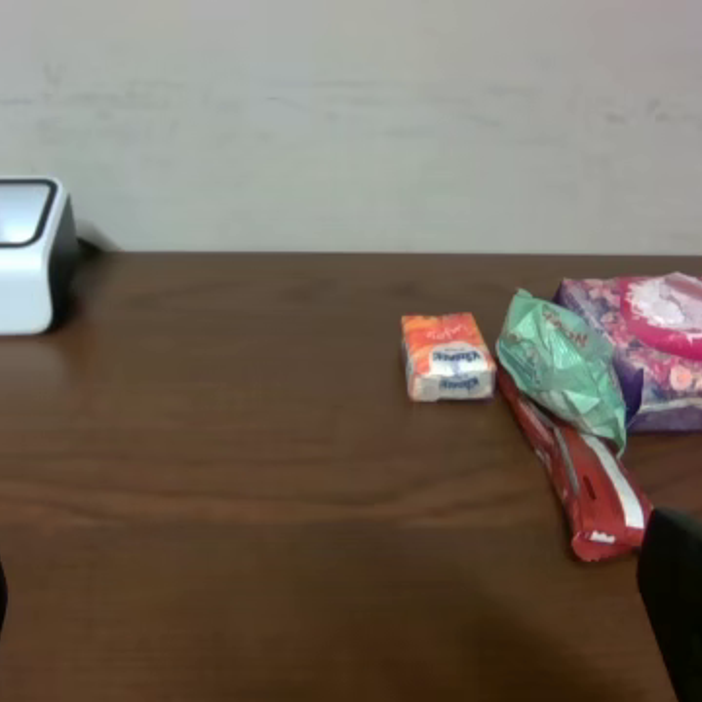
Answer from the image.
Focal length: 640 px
[request] Say whether the red packet near (605, 500) is left of the gripper. Return a boolean.
[reply] False
[request] How much farther forward along the approach axis is the red packet near (605, 500) than the fingertips in millimeters?
[reply] Approx. 175 mm.
